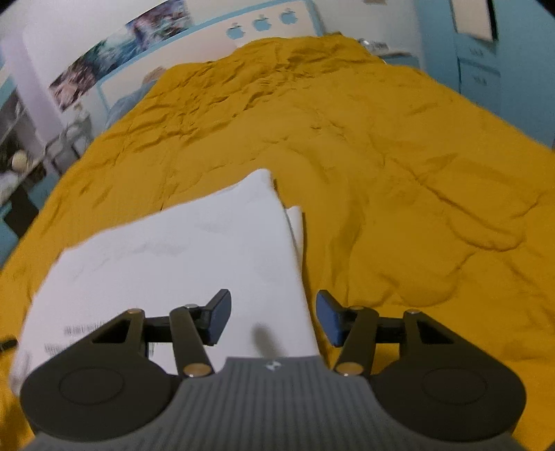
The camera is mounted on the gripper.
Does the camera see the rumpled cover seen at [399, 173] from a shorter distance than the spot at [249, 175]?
yes
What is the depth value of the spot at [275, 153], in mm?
411 mm
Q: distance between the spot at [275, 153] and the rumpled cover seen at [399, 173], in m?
0.205 m
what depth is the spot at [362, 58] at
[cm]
92.2 cm
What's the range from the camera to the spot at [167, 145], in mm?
741 mm
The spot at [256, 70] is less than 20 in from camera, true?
no
